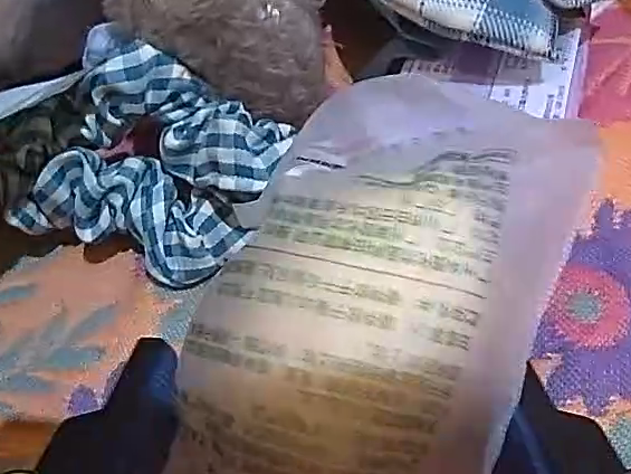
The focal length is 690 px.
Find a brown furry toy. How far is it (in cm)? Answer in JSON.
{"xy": [235, 12], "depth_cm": 14.0}
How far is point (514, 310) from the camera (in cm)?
9.4
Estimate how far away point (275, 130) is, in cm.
14.9
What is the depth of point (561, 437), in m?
0.09
